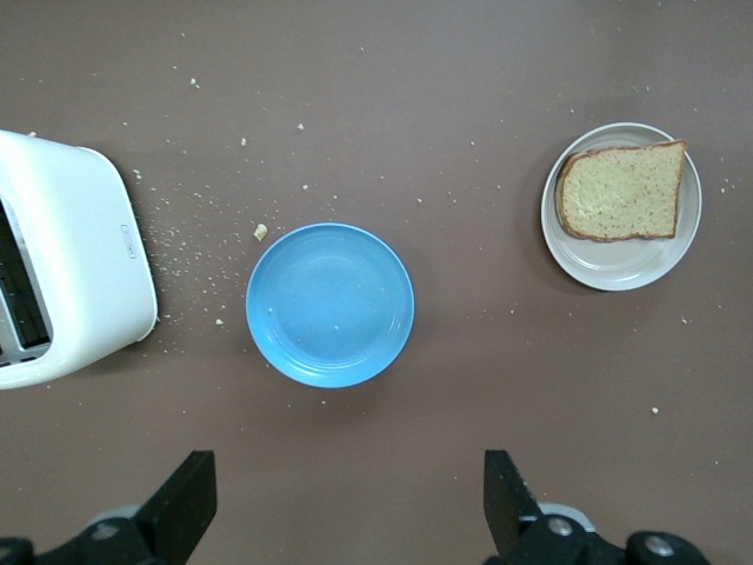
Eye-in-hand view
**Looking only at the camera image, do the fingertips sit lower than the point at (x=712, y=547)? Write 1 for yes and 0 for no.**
0

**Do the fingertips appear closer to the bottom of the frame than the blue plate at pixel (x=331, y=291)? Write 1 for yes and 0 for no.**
1

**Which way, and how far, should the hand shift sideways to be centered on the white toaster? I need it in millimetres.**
left: 263mm

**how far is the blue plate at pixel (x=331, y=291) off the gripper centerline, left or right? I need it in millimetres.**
left: 50mm

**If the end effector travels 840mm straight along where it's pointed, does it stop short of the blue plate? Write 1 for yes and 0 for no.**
0

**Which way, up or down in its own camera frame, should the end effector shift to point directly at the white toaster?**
up

